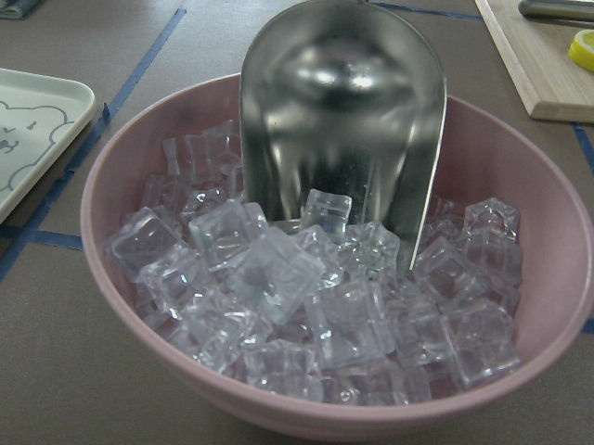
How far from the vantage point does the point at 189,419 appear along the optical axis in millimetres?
208

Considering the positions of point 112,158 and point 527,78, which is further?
point 527,78

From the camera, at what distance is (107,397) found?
212mm

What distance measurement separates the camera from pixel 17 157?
31.2 cm

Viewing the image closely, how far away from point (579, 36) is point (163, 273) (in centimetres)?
46.5

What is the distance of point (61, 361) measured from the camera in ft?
0.728

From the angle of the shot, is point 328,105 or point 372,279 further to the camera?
point 328,105

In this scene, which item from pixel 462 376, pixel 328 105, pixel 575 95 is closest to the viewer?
pixel 462 376

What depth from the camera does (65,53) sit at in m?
0.406

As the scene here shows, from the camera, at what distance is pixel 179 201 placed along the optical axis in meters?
0.211

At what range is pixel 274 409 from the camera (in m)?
0.122

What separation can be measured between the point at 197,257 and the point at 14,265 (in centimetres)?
15.0

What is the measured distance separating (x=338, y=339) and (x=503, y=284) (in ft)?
0.297

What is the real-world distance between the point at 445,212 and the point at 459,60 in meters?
0.275

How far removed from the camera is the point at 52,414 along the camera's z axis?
0.674ft

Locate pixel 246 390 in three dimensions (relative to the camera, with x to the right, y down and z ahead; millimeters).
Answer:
(-14, 47, 122)

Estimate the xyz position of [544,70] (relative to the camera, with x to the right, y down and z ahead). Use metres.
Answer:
(0.235, -0.147, 0.409)

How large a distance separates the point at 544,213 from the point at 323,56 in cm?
12.7

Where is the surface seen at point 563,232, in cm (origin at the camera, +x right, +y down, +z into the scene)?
(11.8, 0.3, 19.1)

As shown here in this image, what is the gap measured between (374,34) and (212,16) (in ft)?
1.069

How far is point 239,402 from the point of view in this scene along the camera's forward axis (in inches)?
5.10

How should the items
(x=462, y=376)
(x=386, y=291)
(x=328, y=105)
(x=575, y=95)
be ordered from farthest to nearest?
(x=575, y=95) → (x=328, y=105) → (x=386, y=291) → (x=462, y=376)

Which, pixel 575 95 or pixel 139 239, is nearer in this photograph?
pixel 139 239
